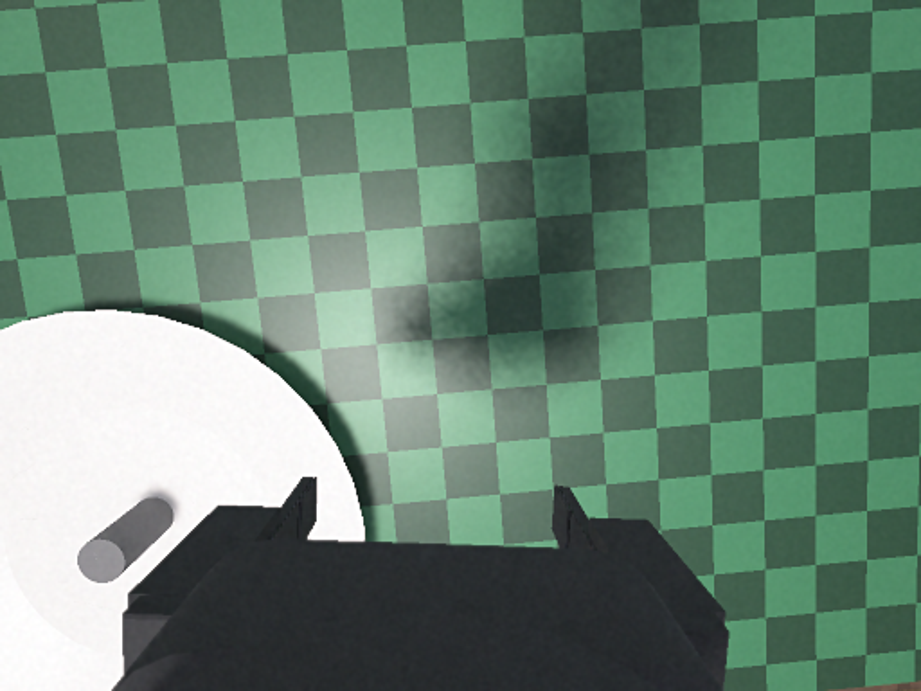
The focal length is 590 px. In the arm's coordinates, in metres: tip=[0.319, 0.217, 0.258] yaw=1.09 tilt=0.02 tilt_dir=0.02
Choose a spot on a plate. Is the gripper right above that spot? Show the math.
Plate: at (123, 447)
Spot straight below the gripper: (438, 387)
Gap right in the image ≈ -0.165 m
Gap up in the image ≈ -0.038 m
Image right, in the arm's axes = (cos(yaw), sin(yaw)) = (cos(1.09), sin(1.09)) = (0.462, 0.887)
Image up, in the arm's axes = (-sin(yaw), cos(yaw)) = (-0.887, 0.462)
Move = gap right × image right + gap up × image up = -0.165 × (0.462, 0.887) + (-0.038) × (-0.887, 0.462) = (-0.043, -0.164) m
Goal = tip + move = (0.319, 0.217) + (-0.043, -0.164) = (0.276, 0.053) m
Length of the move = √((-0.043)² + (-0.164)²) = 0.170 m
Lined up (within 0.02 m)? 0.170 ≥ 0.02, so no
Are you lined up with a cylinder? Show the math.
Cylinder: at (125, 540)
Spot straight below the gripper: (438, 387)
Gap right in the image ≈ -0.142 m
Gap up in the image ≈ -0.069 m
Image right, in the arm's axes = (cos(yaw), sin(yaw)) = (cos(1.09), sin(1.09)) = (0.462, 0.887)
Image up, in the arm's axes = (-sin(yaw), cos(yaw)) = (-0.887, 0.462)
Move = gap right × image right + gap up × image up = -0.142 × (0.462, 0.887) + (-0.069) × (-0.887, 0.462) = (-0.004, -0.158) m
Goal = tip + move = (0.319, 0.217) + (-0.004, -0.158) = (0.315, 0.059) m
Length of the move = √((-0.004)² + (-0.158)²) = 0.158 m
Lined up (within 0.02 m)? 0.158 ≥ 0.02, so no
